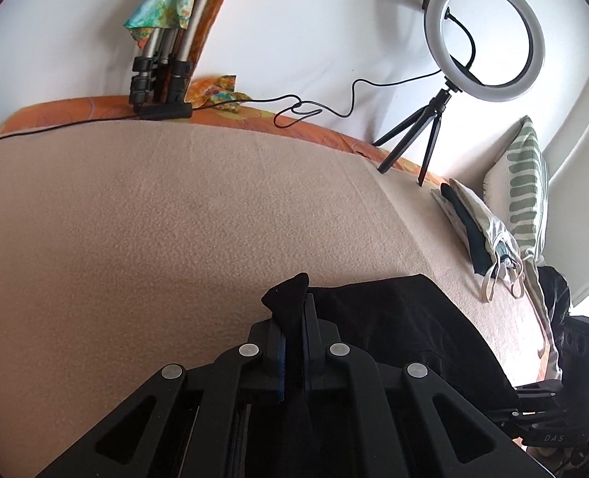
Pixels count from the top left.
measured depth of the point at (277, 418): 103 millimetres
the point at (404, 334) distance from viewpoint: 177 millimetres
depth order the point at (250, 123) vs the point at (182, 251) - farther: the point at (250, 123)
the point at (87, 321) to the point at (250, 123) dist: 332 millimetres
point-to-point distance the point at (404, 334)–the point at (182, 251): 184 millimetres
farthest of the point at (372, 324) and the point at (391, 221): the point at (391, 221)
direct distance the point at (277, 418)–the point at (372, 324): 104 millimetres
